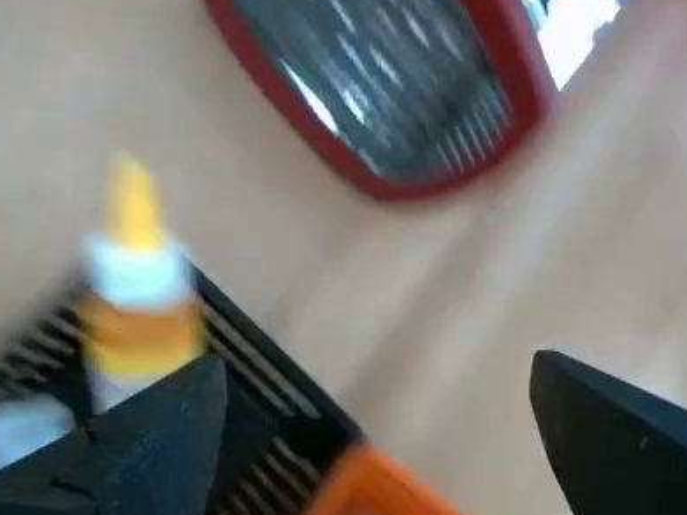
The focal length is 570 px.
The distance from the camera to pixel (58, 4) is 0.226m.
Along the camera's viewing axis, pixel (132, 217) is 0.158m out.
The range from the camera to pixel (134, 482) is 0.066m.
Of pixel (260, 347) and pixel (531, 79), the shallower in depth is pixel (531, 79).
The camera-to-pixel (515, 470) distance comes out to 0.279m.
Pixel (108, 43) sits 0.231m from the camera.
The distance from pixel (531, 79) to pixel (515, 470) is 0.191m.
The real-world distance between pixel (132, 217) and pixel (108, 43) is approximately 0.113m.
